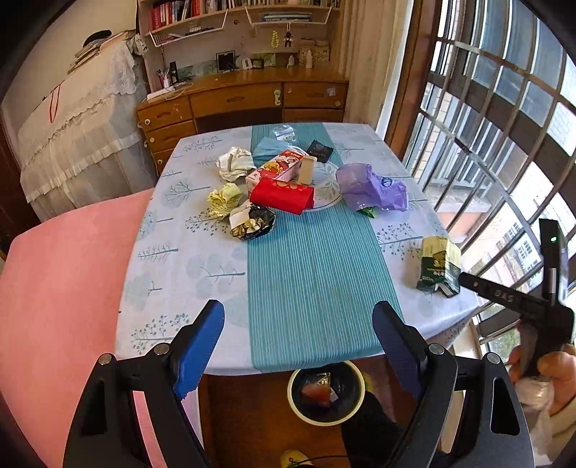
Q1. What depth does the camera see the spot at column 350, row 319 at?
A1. 30.7 cm.

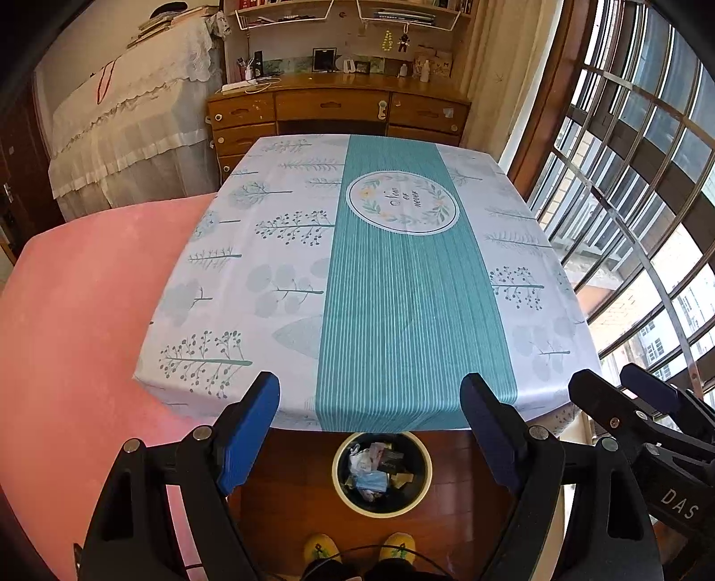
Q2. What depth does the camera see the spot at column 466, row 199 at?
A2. 49.3 cm.

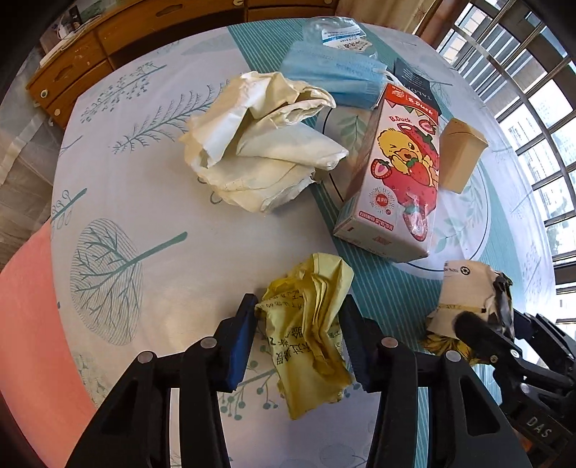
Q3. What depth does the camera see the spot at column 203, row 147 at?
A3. 7.8 cm.

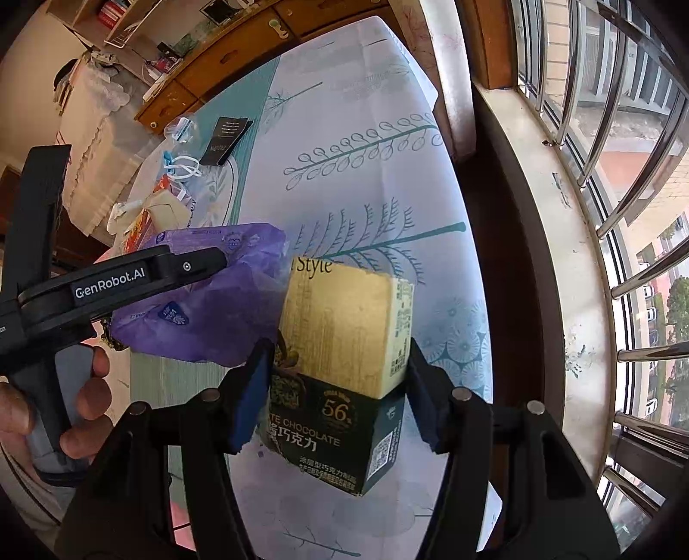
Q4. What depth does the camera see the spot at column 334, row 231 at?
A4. 17.9 cm.

